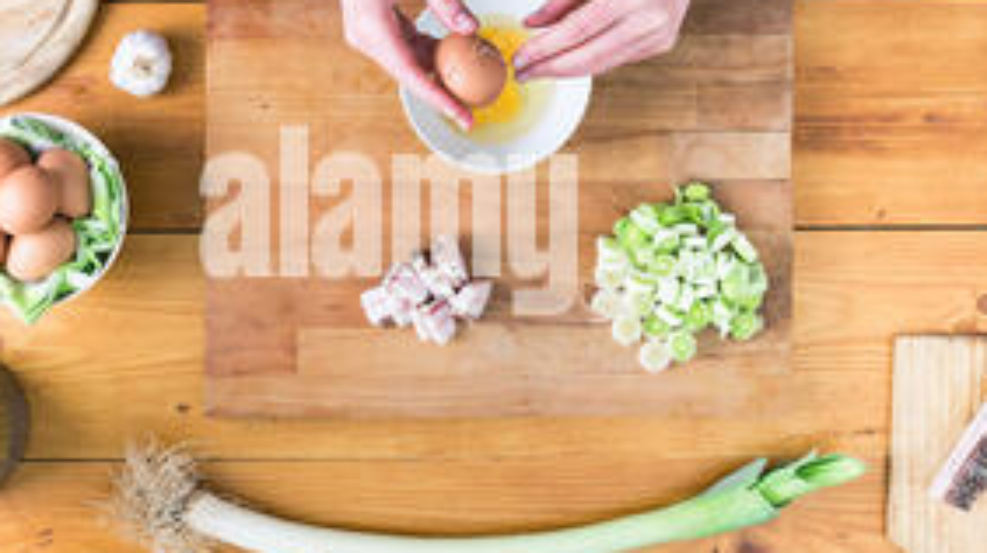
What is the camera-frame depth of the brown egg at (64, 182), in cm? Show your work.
Edges: (52, 148), (84, 217)
Actual size across the line of sight: about 6.5 cm
Size in the image = sqrt((84 - 52)^2 + (217 - 148)^2) = 76 px
Focal length: about 1040 px
Distance from the camera = focal length * actual size / size in the image = 1040 * 6.5 / 76 = 88.9 cm
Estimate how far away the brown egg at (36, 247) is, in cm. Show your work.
Edges: (5, 267), (76, 240)
Actual size across the line of sight: about 6.3 cm
Size in the image = sqrt((76 - 5)^2 + (267 - 240)^2) = 76 px
Distance from the camera = focal length * actual size / size in the image = 1040 * 6.3 / 76 = 86.2 cm
